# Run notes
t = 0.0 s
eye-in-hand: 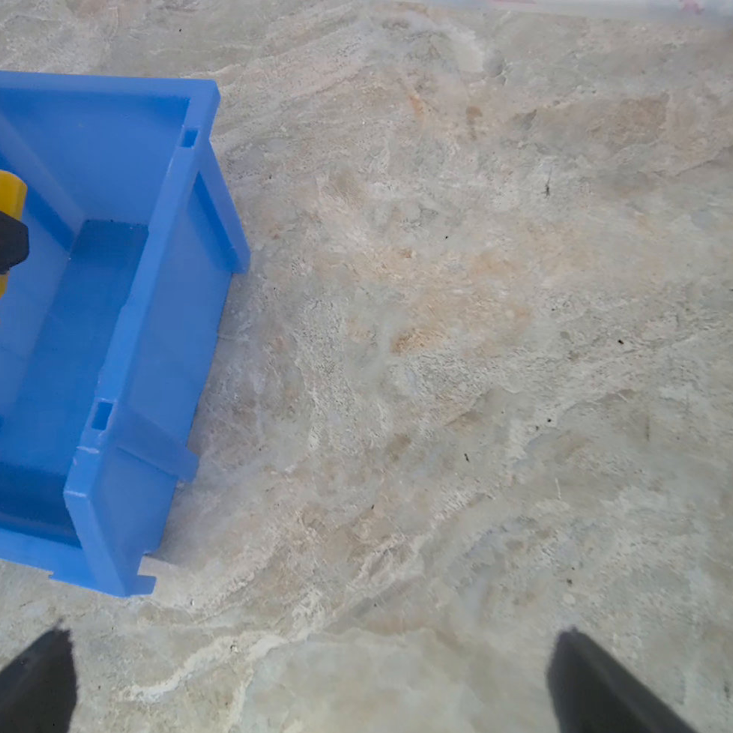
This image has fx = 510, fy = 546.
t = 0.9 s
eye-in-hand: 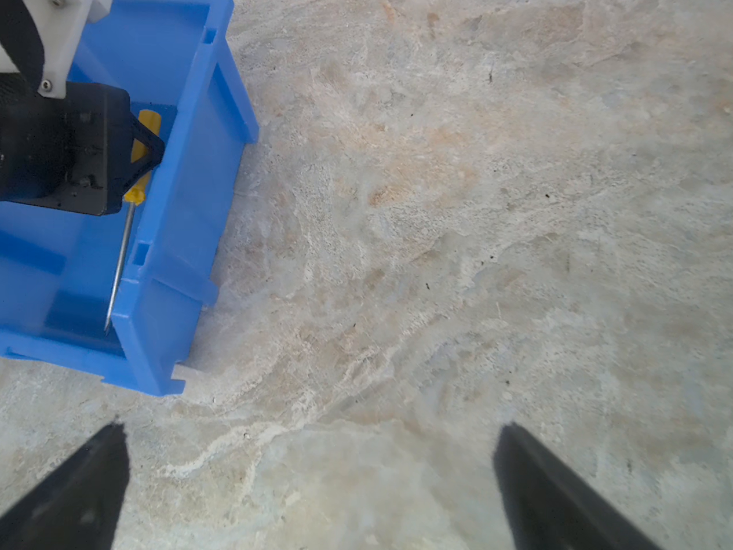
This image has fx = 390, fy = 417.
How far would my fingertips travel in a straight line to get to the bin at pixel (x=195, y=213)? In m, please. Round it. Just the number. 0.20
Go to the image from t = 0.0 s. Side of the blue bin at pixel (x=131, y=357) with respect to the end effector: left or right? left
